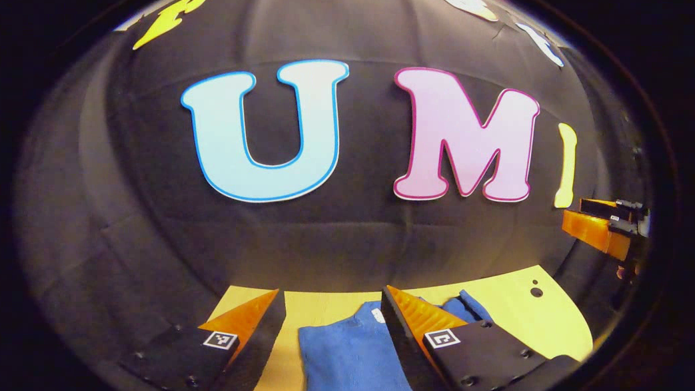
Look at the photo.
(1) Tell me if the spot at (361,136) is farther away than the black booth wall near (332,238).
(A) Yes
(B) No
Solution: B
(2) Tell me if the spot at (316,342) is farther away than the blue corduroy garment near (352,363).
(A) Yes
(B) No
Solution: A
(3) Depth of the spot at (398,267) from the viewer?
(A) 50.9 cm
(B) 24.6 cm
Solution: A
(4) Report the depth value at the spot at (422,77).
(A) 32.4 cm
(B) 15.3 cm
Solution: A
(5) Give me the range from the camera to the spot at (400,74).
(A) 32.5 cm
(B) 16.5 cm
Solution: A
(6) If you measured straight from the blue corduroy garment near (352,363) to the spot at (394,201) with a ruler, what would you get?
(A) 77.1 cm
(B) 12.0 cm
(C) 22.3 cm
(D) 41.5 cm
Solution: D
